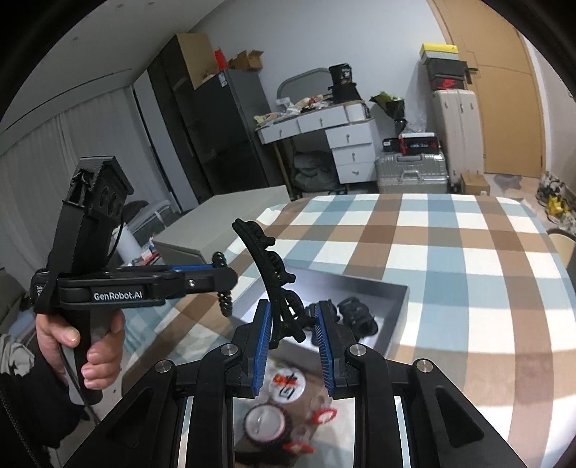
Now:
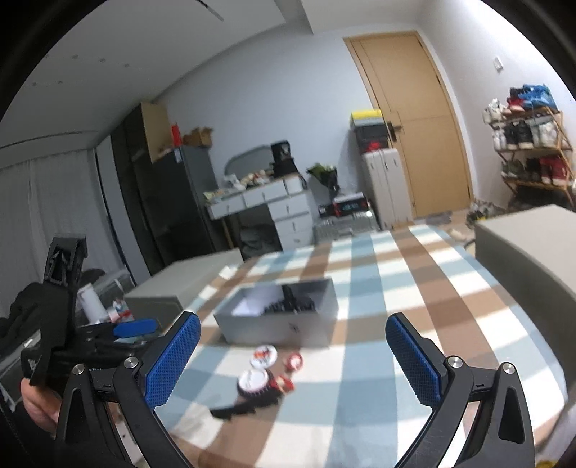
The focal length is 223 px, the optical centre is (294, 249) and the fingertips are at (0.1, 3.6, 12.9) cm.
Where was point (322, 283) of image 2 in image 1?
[393, 285]
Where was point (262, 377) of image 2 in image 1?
[276, 422]
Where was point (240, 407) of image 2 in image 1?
[243, 456]
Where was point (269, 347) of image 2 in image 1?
[296, 372]
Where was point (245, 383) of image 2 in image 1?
[252, 425]
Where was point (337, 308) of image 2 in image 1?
[406, 324]
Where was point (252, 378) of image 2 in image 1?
[263, 419]
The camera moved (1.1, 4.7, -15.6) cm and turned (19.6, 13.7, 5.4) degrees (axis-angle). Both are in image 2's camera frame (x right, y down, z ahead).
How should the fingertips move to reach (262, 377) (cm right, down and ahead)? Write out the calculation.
Same point in image 1: (276, 422)
Lens distortion: too large to triangulate
Depth by eye ≈ 24.6 cm
Right of the camera ≈ -4.0 cm
Down from the camera ≈ 16.1 cm
From the fingertips = (right, down, depth) - fingertips = (-4.0, 16.1, 24.6) - (0.1, 3.6, 12.9) = (-4.1, 12.5, 11.7) cm
Would the fingertips close on that exact spot? no
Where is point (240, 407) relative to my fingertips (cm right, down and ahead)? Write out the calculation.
Same point in image 1: (243, 456)
Lens distortion: too large to triangulate
Depth by eye ≈ 20.5 cm
Right of the camera ≈ -6.3 cm
Down from the camera ≈ 18.4 cm
From the fingertips = (right, down, depth) - fingertips = (-6.3, 18.4, 20.5) - (0.1, 3.6, 12.9) = (-6.4, 14.8, 7.6) cm
Would the fingertips close on that exact spot? no
